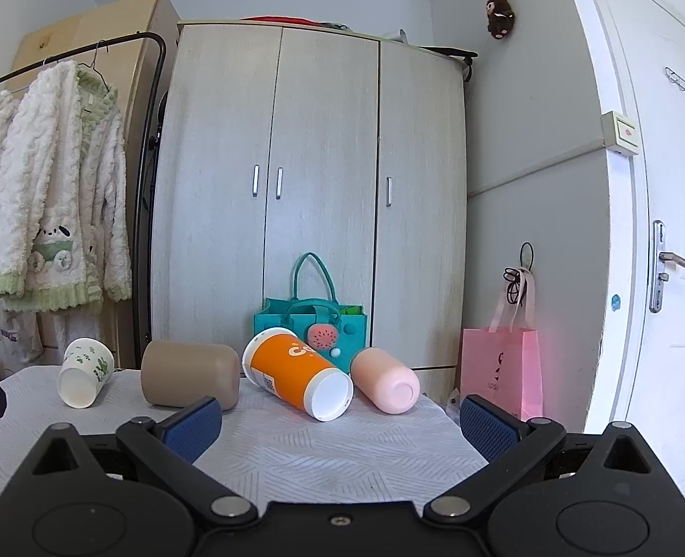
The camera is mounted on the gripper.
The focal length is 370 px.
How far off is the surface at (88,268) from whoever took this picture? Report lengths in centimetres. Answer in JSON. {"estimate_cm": 75.1}
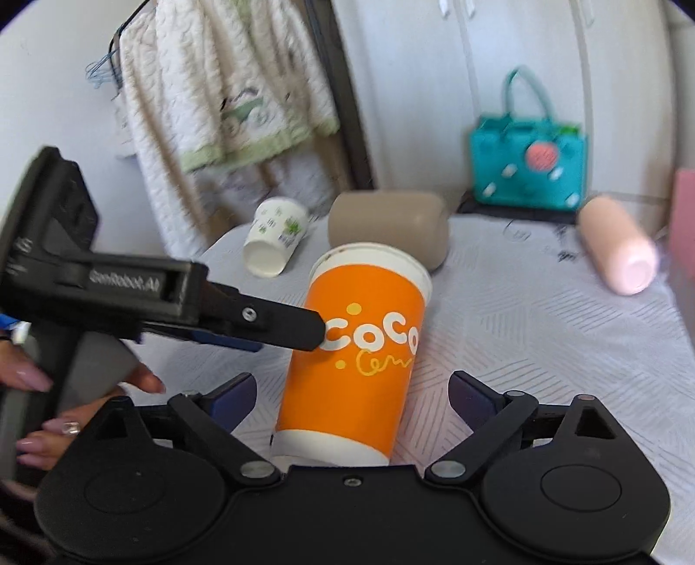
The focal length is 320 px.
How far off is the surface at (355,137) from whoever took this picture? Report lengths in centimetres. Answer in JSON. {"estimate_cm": 93.8}
